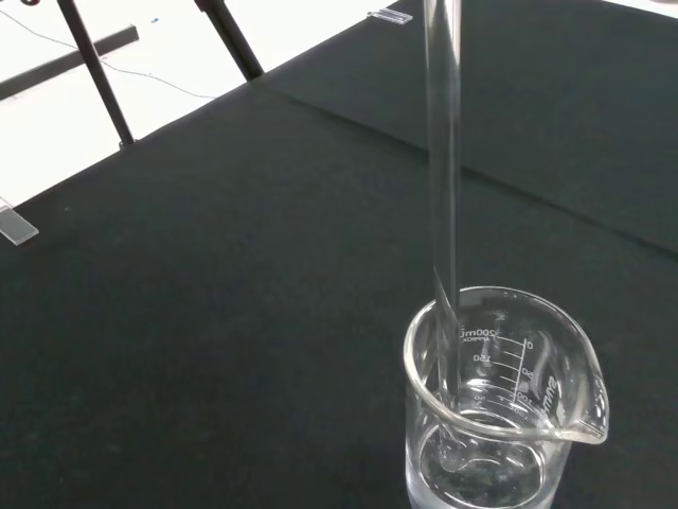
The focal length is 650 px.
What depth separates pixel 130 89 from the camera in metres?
2.148

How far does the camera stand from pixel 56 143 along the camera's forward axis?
1.976 meters

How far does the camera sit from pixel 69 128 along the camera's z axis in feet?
6.672

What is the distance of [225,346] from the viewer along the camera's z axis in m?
0.374

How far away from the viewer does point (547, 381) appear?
268 millimetres

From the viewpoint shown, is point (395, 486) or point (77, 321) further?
point (77, 321)

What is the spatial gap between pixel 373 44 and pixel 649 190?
313mm

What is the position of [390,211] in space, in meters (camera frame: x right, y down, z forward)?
(0.034, -0.031, 0.454)

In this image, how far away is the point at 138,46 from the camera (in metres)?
2.386

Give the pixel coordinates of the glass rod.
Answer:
(443, 190)

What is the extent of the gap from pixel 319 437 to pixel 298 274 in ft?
0.391

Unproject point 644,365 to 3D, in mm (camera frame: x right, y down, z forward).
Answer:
(161, 58, 347)

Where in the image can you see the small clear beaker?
[499, 420]

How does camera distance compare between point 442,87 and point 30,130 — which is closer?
point 442,87

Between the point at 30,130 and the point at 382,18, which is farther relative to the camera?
the point at 30,130

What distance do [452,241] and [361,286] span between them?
7.1cm

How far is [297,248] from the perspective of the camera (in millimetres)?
432

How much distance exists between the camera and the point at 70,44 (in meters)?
2.305

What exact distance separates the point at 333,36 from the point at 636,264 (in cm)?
40.0
